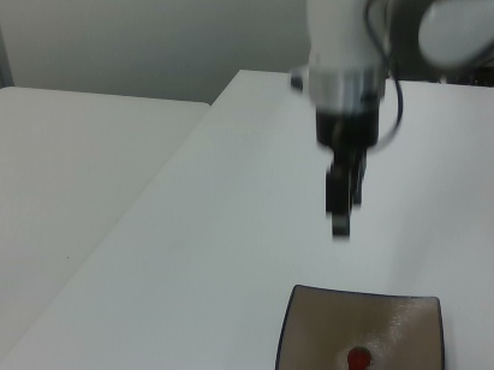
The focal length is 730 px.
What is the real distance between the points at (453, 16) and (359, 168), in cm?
23.9
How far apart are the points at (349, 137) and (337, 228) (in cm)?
11.6
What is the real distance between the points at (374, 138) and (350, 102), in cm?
6.6
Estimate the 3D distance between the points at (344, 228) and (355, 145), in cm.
10.4
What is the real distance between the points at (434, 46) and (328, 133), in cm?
18.8
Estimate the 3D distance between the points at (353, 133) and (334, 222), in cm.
11.3
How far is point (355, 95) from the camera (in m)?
0.830
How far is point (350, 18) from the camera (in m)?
0.785
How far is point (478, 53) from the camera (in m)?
0.720
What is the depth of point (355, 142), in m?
0.868
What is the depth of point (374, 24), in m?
0.795
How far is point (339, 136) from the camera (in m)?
0.867
